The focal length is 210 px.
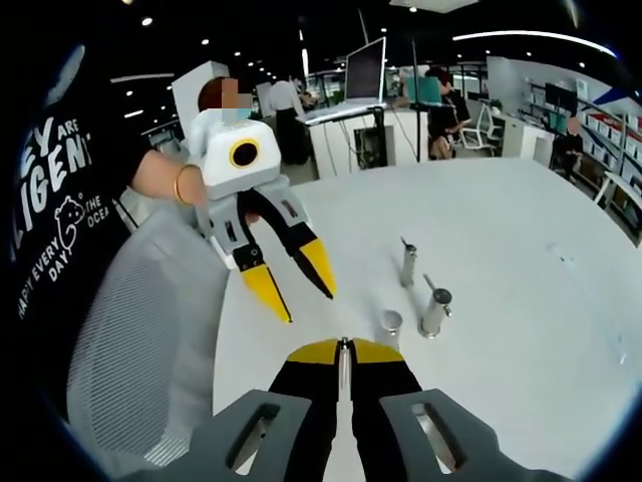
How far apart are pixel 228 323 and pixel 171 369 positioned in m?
0.122

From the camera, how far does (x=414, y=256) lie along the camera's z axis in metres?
0.227

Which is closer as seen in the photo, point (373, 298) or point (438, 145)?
point (373, 298)

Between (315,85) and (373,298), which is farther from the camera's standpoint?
(315,85)

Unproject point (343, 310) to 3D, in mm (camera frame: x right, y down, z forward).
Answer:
(12, 81, 255)

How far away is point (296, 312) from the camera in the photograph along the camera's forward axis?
262mm

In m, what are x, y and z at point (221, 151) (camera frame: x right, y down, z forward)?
(-0.090, -0.075, 0.141)

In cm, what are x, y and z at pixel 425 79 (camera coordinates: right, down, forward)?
(74.9, -134.9, 122.0)

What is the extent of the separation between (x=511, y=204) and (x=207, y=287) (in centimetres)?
66.3

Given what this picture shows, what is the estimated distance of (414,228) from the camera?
1.164 ft

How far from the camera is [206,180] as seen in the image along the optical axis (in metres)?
0.152

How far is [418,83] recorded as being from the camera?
1.278 metres

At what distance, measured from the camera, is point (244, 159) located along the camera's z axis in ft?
0.514

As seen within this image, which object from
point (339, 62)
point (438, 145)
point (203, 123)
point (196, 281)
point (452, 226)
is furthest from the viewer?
point (339, 62)

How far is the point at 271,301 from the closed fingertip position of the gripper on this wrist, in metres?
0.057

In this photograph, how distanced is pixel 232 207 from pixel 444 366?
26.7cm

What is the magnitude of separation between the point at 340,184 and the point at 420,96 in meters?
1.531

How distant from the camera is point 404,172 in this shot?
0.544 m

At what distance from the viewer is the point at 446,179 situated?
19.22 inches

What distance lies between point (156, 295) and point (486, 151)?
3.894 m

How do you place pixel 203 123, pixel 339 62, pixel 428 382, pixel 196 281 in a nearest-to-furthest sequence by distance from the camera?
pixel 203 123 < pixel 428 382 < pixel 196 281 < pixel 339 62

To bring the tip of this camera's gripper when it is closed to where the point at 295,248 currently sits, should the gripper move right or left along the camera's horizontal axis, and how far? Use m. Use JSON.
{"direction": "left", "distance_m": 0.035}

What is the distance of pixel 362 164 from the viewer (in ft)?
8.034

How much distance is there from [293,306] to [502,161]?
0.869 m

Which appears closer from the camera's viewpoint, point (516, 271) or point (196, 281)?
point (516, 271)

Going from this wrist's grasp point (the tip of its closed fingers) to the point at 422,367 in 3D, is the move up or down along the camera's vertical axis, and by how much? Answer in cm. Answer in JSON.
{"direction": "down", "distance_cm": 6.6}

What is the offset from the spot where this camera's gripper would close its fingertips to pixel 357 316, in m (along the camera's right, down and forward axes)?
(0.025, 0.025, 0.120)
